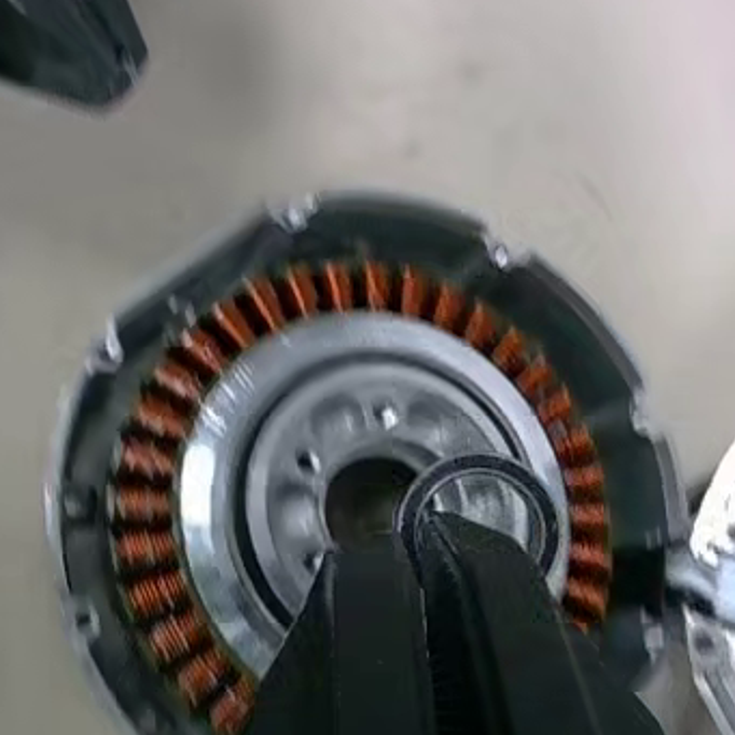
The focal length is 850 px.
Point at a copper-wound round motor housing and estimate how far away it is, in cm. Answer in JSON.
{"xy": [354, 341], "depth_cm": 12.5}
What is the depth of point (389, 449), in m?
0.125
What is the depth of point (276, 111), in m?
0.157
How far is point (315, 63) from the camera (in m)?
0.162
